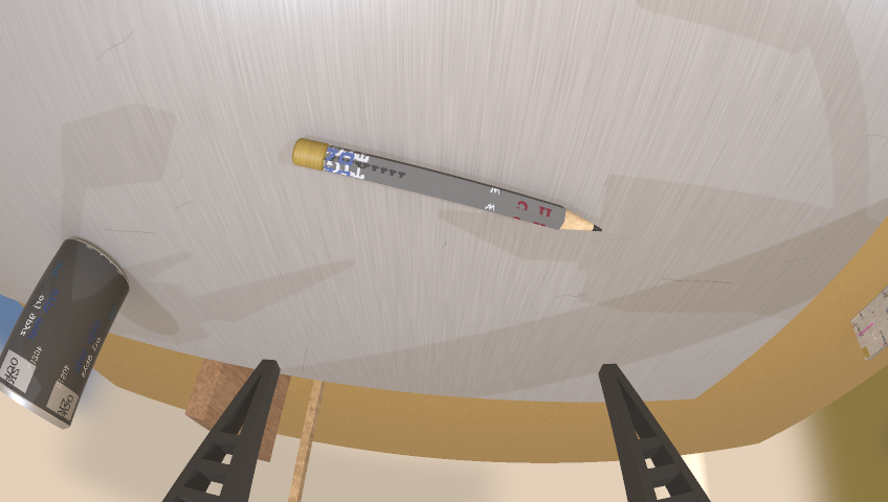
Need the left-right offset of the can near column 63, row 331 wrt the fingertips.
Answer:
Left: 9.2 in.
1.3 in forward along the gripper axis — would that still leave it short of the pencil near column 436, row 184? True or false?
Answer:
True.
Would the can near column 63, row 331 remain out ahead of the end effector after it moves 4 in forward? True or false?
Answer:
False.
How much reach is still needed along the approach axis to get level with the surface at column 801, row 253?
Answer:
2.8 in.
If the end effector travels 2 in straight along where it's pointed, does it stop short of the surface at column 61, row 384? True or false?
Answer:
False.
